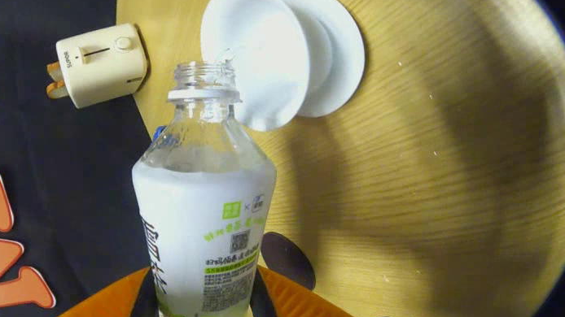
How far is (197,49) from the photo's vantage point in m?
0.288

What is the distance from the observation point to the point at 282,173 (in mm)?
262

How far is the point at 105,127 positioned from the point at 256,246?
21.47 inches

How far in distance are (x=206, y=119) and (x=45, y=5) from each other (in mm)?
678

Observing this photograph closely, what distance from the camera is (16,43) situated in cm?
28.9

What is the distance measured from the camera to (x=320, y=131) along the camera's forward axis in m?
0.208

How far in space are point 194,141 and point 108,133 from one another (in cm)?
52.6

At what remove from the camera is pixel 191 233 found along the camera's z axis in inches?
3.09

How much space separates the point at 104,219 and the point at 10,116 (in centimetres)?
34.6

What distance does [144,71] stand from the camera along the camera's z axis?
39.1cm

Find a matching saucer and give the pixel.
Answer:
(335, 47)

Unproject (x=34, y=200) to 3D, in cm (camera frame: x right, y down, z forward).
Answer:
(-48.9, 10.0, 34.1)

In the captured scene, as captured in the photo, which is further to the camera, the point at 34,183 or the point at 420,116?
the point at 34,183

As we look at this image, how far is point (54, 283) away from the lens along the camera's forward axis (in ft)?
1.051

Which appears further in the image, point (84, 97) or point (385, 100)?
point (84, 97)

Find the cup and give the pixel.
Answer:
[267,54]

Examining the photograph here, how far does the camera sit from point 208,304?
8.9 cm

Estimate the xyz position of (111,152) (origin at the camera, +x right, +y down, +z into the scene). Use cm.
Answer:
(-36.7, -1.7, 47.7)

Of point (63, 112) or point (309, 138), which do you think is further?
point (63, 112)
